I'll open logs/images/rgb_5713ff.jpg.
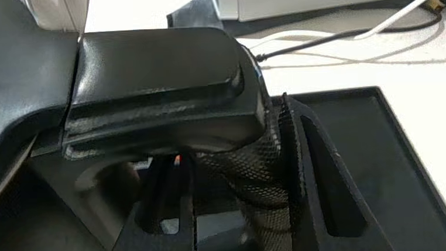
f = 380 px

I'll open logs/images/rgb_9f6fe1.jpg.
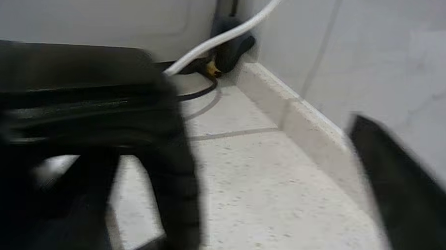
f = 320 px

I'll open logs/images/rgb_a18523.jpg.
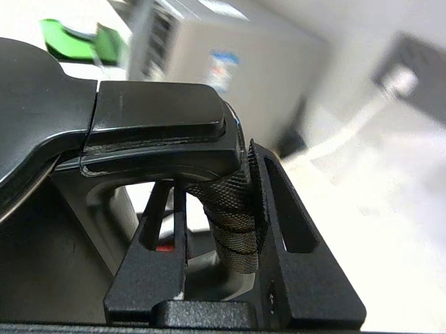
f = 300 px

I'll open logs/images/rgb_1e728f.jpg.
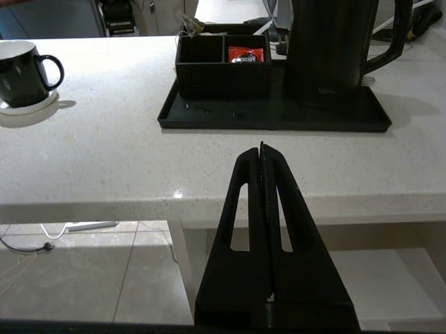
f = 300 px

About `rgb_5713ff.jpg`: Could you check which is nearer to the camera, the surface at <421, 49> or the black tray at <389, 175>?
the black tray at <389, 175>
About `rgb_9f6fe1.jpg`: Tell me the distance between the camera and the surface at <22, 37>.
332 millimetres
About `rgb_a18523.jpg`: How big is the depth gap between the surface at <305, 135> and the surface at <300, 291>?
648 millimetres
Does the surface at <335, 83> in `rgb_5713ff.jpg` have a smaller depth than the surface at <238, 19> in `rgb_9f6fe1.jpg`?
no
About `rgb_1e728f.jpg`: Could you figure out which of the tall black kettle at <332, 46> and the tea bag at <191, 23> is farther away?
the tea bag
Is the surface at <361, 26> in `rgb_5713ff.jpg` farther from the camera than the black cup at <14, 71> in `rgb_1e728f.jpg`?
yes
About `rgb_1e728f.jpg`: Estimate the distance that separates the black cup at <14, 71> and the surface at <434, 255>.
927 millimetres
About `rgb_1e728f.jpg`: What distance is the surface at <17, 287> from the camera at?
1194 millimetres
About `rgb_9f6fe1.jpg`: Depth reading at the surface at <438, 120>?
253 millimetres
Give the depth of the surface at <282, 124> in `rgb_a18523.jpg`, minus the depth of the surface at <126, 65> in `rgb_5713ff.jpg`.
640 millimetres
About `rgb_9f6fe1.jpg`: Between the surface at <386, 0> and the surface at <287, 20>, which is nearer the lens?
the surface at <386, 0>
